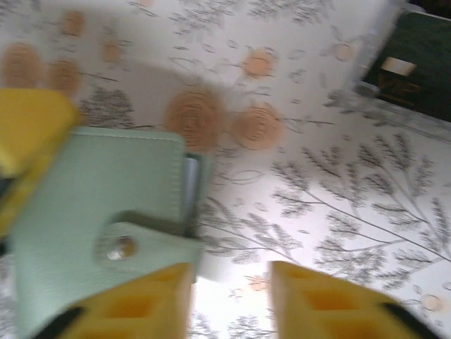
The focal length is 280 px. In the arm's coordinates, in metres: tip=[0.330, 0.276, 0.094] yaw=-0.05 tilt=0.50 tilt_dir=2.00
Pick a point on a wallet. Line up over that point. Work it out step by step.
Wallet: pixel (106, 220)
Going straight down, the gripper lands at: (260, 226)
Error right in the image ≈ -0.059 m
Error up in the image ≈ 0.014 m
Image right, in the arm's axes = (cos(yaw), sin(yaw)) = (cos(-0.05), sin(-0.05)) = (0.999, -0.050)
Image up, in the arm's axes = (-sin(yaw), cos(yaw)) = (0.050, 0.999)
Move = error right × image right + error up × image up = -0.059 × (0.999, -0.050) + 0.014 × (0.050, 0.999) = (-0.058, 0.017) m
New position = tip + move = (0.330, 0.276) + (-0.058, 0.017) = (0.272, 0.293) m
Length of the move = √((-0.058)² + 0.017²) = 0.060 m
Lined up already (within 0.02 m)? 0.060 ≥ 0.02, so no
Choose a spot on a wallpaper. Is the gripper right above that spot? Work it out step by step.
Wallpaper: pixel (331, 181)
Going straight down, the gripper lands at: (260, 226)
Error right in the image ≈ 0.042 m
Error up in the image ≈ 0.028 m
Image right, in the arm's axes = (cos(yaw), sin(yaw)) = (cos(-0.05), sin(-0.05)) = (0.999, -0.050)
Image up, in the arm's axes = (-sin(yaw), cos(yaw)) = (0.050, 0.999)
Move = error right × image right + error up × image up = 0.042 × (0.999, -0.050) + 0.028 × (0.050, 0.999) = (0.043, 0.026) m
New position = tip + move = (0.330, 0.276) + (0.043, 0.026) = (0.373, 0.302) m
Length of the move = √(0.043² + 0.026²) = 0.050 m
Lined up (within 0.02 m)? 0.050 ≥ 0.02, so no
